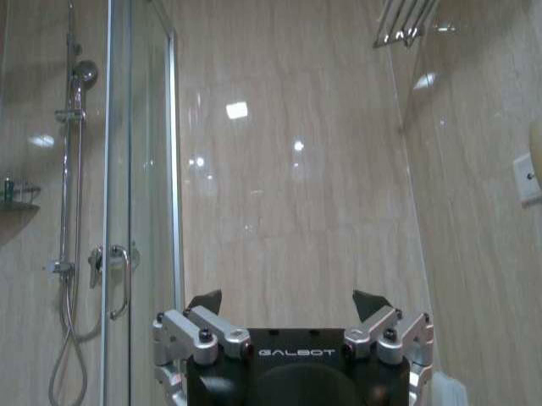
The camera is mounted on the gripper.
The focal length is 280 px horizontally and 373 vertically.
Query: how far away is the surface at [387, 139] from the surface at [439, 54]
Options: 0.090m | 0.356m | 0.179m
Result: 0.356m
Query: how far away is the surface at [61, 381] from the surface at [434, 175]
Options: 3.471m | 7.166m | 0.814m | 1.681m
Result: 1.681m
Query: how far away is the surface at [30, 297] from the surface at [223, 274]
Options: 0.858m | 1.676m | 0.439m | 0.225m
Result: 0.858m
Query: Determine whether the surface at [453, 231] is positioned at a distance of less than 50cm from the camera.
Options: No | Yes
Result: No
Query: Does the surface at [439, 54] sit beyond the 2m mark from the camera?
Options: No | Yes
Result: No
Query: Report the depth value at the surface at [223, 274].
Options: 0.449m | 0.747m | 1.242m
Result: 1.242m
